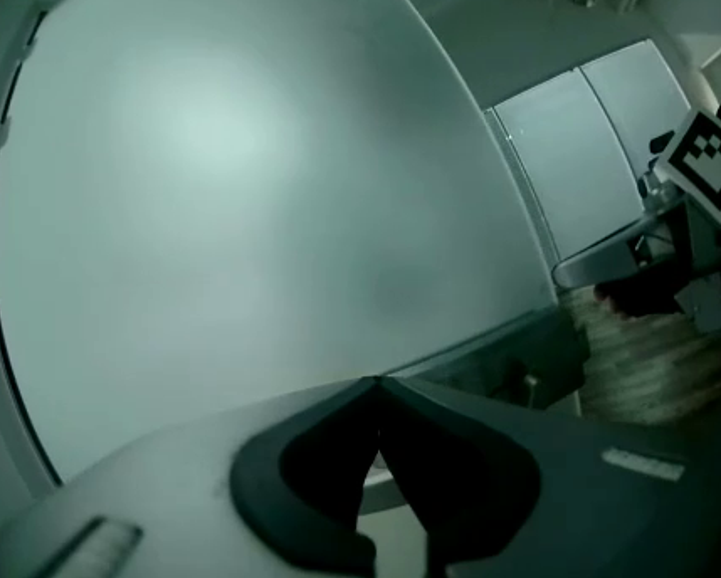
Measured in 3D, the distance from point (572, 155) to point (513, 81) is 1.01 metres.
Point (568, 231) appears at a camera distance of 2.06 metres.
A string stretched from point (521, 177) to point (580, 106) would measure 1.01 metres.
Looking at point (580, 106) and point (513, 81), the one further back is point (513, 81).
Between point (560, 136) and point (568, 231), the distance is 0.98 metres.
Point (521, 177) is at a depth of 2.17 metres.
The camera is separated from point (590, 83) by 1.46 metres.
